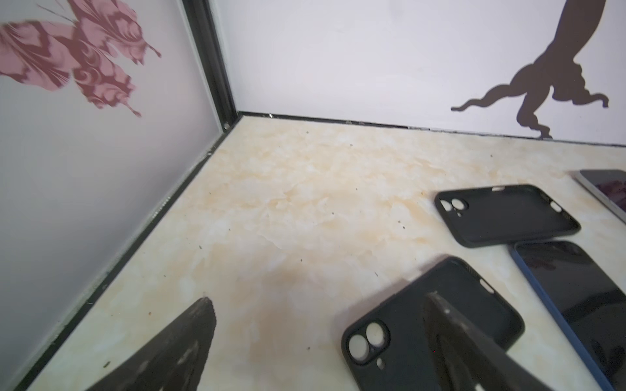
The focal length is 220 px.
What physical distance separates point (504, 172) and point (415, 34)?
25.1 cm

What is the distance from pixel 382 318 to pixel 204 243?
19.8cm

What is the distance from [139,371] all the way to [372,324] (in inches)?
6.90

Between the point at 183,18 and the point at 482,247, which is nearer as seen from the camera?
the point at 482,247

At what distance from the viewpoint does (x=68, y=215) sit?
23.3cm

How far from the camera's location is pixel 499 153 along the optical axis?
1.186 ft

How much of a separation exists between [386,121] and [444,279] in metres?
0.320

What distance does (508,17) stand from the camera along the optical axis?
0.337m

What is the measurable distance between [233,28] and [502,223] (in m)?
0.502

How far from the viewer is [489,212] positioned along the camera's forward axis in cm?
27.0

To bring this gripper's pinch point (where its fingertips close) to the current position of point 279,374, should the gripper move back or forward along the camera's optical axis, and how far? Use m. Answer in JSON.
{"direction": "forward", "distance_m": 0.073}

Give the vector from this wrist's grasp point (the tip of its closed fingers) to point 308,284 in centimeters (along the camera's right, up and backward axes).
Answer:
(-0.7, -3.9, -12.0)

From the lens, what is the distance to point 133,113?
290 mm

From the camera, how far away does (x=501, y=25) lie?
0.344 m

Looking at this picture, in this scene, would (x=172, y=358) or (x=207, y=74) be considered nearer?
(x=172, y=358)

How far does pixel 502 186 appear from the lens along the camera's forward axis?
29.7cm

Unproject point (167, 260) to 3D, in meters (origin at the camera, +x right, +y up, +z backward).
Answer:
(-0.159, -0.074, -0.232)

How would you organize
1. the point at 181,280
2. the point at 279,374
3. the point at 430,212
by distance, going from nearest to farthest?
the point at 279,374 < the point at 181,280 < the point at 430,212

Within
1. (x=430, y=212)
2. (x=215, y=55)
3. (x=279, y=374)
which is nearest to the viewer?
(x=279, y=374)

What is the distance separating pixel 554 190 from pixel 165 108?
576mm

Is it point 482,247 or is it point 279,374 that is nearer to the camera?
point 279,374

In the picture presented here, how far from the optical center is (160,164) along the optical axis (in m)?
0.337

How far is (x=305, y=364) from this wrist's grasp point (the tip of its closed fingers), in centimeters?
11.2

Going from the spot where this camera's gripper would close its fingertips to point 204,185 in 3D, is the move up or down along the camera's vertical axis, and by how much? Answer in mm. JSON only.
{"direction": "up", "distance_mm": 53}

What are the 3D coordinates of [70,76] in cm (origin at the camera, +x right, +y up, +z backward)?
(-25.3, 10.5, -22.4)

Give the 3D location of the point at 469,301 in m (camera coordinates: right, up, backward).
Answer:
(0.140, -0.098, -0.200)

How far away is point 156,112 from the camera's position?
0.323 metres
